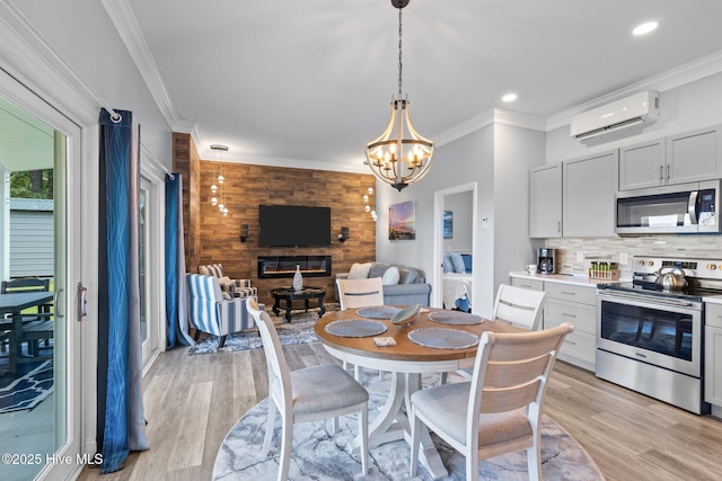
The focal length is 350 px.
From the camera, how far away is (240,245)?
6.33m

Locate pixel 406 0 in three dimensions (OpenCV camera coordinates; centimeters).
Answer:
(29, -151, 220)

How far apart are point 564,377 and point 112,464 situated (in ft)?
11.4

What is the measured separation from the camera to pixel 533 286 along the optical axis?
3842 mm

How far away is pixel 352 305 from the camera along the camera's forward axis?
3.00 metres

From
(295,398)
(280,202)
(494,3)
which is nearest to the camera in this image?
(295,398)

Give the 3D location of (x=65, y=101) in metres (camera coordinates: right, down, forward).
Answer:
(-1.42, -0.67, 1.68)

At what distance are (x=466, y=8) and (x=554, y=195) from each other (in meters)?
2.51

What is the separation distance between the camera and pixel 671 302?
8.83 feet

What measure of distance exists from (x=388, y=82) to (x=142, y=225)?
2.92m

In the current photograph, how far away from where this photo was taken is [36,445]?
5.37 feet

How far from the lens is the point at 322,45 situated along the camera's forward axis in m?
2.76

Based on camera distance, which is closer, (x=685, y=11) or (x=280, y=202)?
(x=685, y=11)

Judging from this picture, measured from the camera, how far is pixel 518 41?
267 cm

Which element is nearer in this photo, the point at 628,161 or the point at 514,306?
the point at 514,306

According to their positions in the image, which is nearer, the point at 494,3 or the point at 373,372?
the point at 494,3

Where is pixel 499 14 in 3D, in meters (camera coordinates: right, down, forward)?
(0.93, -1.52, 2.35)

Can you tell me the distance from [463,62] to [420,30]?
2.04ft

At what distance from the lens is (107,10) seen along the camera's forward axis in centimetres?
215

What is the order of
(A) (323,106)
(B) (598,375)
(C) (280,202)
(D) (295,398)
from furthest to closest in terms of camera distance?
(C) (280,202) > (A) (323,106) > (B) (598,375) > (D) (295,398)

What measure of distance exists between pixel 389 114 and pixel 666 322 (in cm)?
334

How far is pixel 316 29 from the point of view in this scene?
2.56 metres

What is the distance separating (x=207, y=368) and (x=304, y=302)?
10.5 feet
